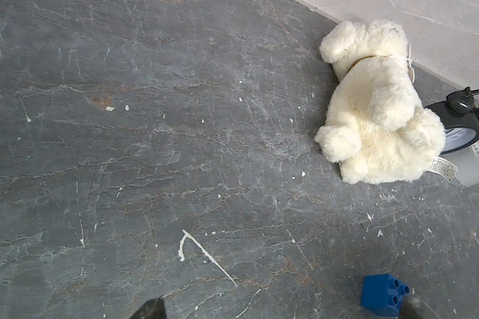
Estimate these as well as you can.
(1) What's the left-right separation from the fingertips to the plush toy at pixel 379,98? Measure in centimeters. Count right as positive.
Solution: +10.4
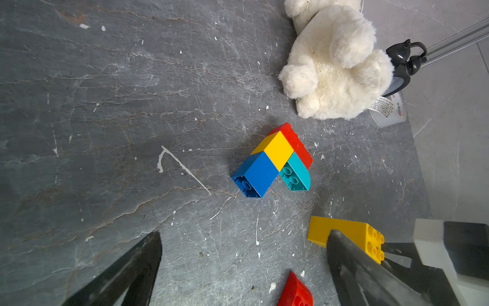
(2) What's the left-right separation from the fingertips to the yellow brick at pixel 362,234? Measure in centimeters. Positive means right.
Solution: +13.3
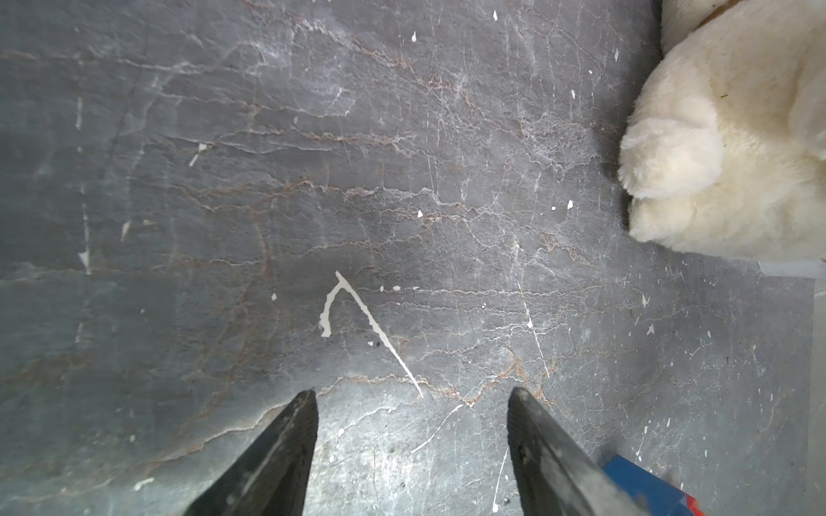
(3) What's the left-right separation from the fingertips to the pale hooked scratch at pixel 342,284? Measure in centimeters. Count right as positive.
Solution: -3.0
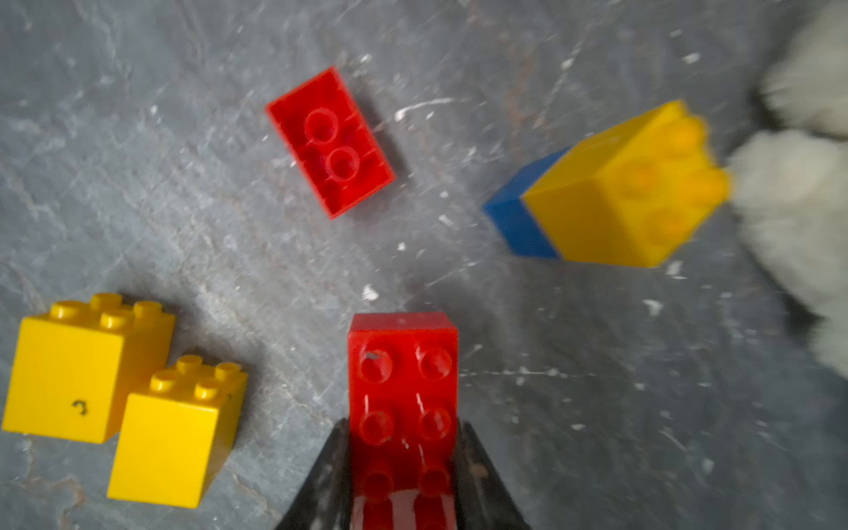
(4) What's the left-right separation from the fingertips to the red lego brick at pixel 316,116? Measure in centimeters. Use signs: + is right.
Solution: -3.9
